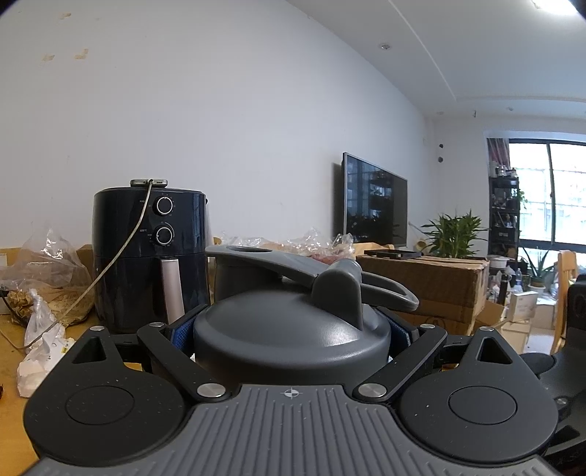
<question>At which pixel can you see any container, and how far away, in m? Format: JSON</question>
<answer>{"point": [293, 333], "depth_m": 0.1}</answer>
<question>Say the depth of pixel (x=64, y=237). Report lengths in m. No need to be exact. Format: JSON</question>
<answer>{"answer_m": 0.7}</answer>
